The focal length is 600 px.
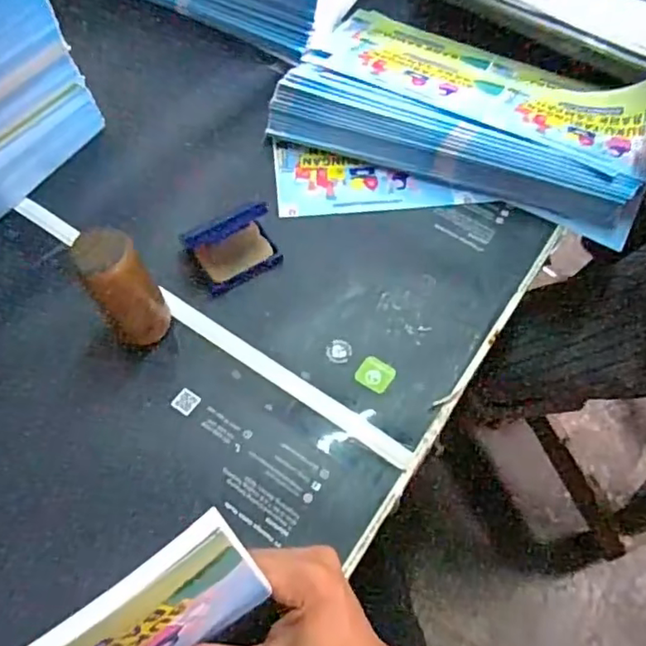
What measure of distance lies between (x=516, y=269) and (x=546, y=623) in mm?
882

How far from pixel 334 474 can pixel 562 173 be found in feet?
1.014

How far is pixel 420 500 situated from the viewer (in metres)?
1.155

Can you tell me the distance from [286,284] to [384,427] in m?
0.141

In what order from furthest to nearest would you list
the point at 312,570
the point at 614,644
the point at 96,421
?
the point at 614,644 → the point at 96,421 → the point at 312,570

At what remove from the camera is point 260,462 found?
0.416m

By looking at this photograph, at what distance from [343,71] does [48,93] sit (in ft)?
0.846

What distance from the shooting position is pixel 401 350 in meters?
0.460

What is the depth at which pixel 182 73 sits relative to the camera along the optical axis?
0.622m

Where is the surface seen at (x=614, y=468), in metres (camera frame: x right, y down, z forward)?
(0.609, 0.303, 1.256)

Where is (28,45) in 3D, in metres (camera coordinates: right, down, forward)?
(-0.231, -0.218, 0.473)

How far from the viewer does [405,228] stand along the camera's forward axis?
1.698 feet

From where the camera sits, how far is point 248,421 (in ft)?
1.408

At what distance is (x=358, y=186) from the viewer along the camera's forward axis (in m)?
0.539

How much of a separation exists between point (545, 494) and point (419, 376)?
2.748ft

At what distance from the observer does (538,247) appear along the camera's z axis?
19.89 inches

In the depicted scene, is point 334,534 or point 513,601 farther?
point 513,601

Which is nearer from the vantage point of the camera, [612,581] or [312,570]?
[312,570]

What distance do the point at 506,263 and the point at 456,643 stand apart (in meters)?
0.867

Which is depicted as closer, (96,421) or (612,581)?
(96,421)

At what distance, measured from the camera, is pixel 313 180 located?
542 millimetres

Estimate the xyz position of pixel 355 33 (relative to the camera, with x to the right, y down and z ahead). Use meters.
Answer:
(0.034, -0.296, 0.616)

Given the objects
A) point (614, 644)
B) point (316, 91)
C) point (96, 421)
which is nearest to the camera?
point (96, 421)
